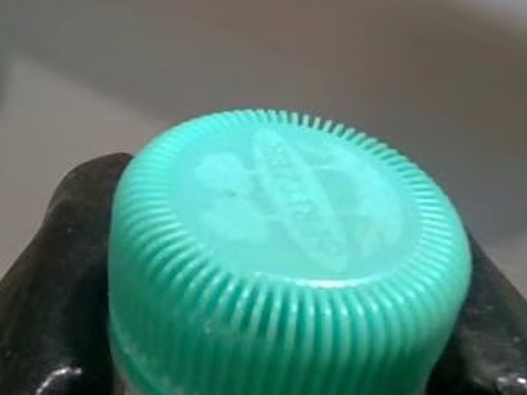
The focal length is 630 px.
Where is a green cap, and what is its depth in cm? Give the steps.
Pixel: (291, 256)
Edge pixels: (113, 220), (441, 351)
Size in pixels = √((441 - 113)² + (351 - 220)²) = 353 px
True size ≈ 3.3 cm
Depth = focal length · true size / size in pixels = 630 · 3.3 / 353 = 5.9 cm
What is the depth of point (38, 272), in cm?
6.4
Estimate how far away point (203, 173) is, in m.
0.06
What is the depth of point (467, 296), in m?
0.07
